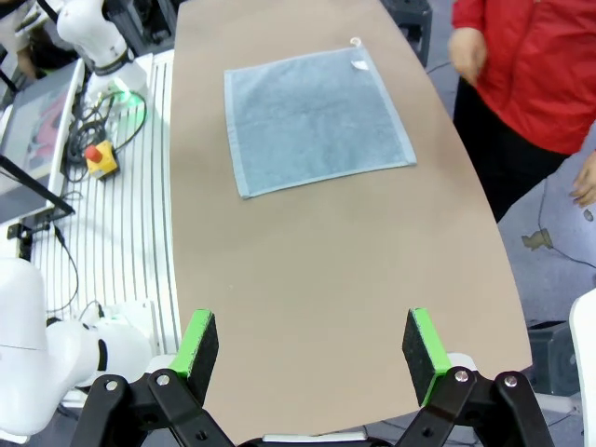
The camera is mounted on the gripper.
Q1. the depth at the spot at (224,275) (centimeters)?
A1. 56.9cm

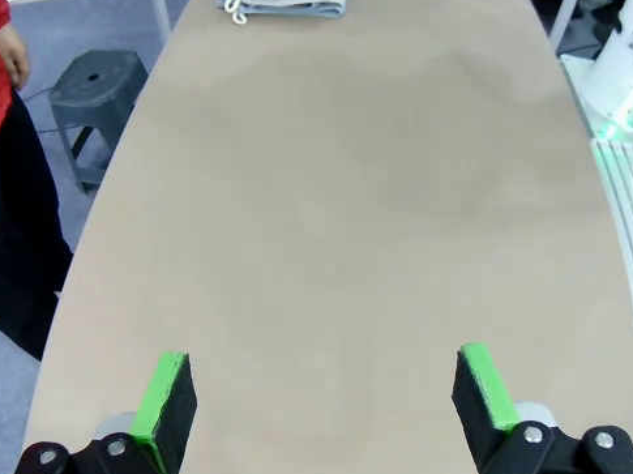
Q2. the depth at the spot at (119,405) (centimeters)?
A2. 37.8cm

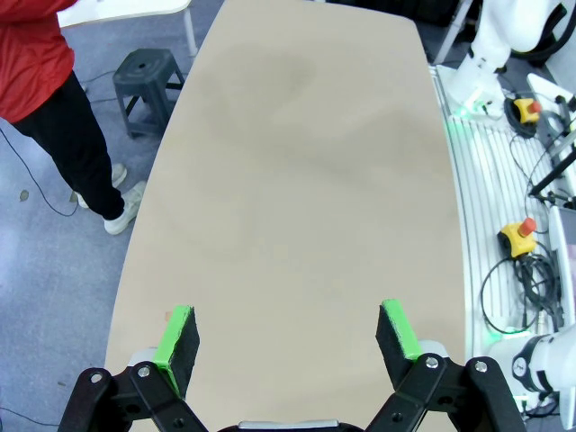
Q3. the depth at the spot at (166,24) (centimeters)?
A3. 213.1cm

